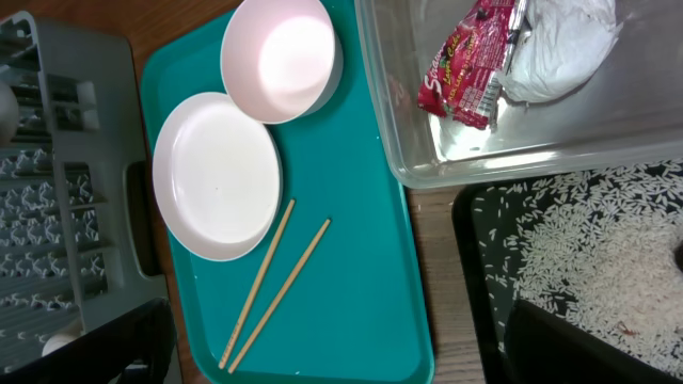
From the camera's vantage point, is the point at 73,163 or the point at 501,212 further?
the point at 73,163

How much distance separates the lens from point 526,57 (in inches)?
9.20

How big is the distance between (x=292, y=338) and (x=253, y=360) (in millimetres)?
68

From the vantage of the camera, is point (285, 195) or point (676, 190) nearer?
point (676, 190)

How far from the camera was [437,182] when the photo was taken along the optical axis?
8.05 inches

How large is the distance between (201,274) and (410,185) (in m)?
0.33

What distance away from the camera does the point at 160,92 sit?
0.43 m

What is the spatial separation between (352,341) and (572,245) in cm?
21.8

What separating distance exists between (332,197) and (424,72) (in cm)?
14.4

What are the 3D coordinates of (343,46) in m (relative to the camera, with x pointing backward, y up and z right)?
(-0.329, 0.137, 0.004)

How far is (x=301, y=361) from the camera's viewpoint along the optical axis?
0.38m

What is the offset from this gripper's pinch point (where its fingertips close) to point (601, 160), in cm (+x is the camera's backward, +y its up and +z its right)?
(-8.0, 5.0, 13.4)

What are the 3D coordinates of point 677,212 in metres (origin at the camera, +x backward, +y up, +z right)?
(-0.233, -0.015, 0.229)

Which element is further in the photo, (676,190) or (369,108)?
(369,108)

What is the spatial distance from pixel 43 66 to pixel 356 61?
1.062 ft

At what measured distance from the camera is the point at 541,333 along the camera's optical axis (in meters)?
0.08

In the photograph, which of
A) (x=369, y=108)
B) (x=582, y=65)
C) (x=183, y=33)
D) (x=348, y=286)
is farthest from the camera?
(x=183, y=33)

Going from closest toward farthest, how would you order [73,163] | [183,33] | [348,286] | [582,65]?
[582,65], [348,286], [73,163], [183,33]

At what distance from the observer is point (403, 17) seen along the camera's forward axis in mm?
293

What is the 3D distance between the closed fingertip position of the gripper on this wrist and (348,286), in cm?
26.0

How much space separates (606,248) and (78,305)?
1.652 ft

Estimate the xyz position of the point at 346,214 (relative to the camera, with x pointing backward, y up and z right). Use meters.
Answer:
(-0.342, -0.024, 0.008)

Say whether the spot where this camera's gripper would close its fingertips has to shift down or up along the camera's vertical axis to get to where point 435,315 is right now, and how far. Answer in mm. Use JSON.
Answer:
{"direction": "down", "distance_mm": 78}

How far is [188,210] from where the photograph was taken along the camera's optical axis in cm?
43.0

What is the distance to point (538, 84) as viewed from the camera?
23.5 cm

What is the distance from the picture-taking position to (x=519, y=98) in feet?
0.83

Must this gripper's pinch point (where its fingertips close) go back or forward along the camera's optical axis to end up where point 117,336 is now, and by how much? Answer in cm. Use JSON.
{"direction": "back", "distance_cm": 2.3}
